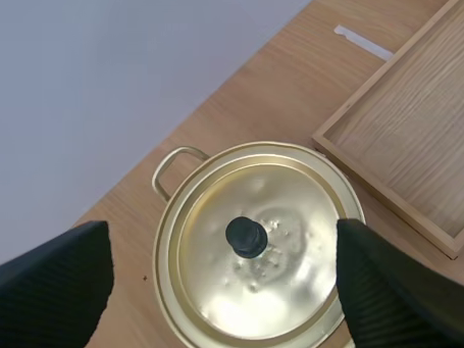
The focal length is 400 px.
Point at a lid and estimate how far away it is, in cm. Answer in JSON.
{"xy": [277, 282], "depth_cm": 28.1}
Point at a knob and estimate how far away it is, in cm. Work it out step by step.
Location: (246, 237)
Endpoints: (233, 249), (259, 223)
Size in the image = sqrt((259 - 233)^2 + (249 - 223)^2) = 37 px
Actual size ≈ 2.6 cm
Depth = focal length * actual size / size in the image = 400 * 2.6 / 37 = 28.1 cm
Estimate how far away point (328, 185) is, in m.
0.301
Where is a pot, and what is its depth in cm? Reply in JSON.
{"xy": [183, 286], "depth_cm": 30.4}
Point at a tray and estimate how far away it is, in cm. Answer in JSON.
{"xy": [462, 107], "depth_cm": 36.8}
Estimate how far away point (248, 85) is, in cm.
46.6
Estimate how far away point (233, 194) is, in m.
0.325
